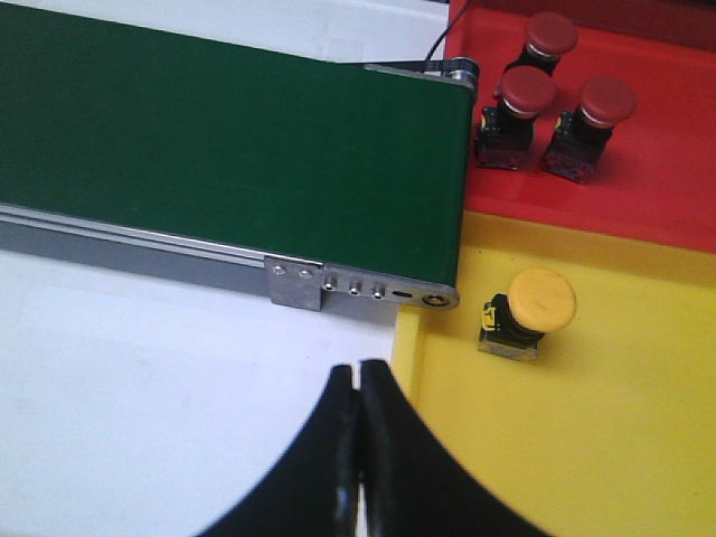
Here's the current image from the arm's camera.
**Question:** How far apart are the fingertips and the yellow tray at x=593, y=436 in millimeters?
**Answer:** 281 mm

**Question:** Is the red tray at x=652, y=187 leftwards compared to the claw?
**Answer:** no

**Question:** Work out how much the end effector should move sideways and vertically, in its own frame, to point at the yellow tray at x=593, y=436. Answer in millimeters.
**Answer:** 144 mm to the right, 155 mm down

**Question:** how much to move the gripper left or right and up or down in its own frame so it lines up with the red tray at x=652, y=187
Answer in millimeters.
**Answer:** 227 mm to the right, 31 mm down

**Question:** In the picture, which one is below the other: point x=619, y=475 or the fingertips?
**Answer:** point x=619, y=475

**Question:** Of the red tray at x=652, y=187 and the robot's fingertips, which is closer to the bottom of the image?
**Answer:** the robot's fingertips

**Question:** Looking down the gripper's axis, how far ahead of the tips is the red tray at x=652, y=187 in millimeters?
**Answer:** 328 mm

